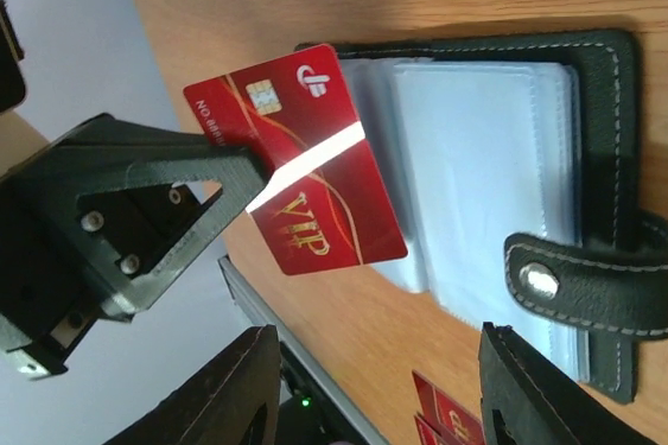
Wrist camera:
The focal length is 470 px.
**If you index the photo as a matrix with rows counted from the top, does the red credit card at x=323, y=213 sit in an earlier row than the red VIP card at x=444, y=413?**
yes

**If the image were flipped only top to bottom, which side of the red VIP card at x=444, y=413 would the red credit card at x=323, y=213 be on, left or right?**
left

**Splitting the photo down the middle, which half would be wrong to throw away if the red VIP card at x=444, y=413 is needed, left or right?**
right

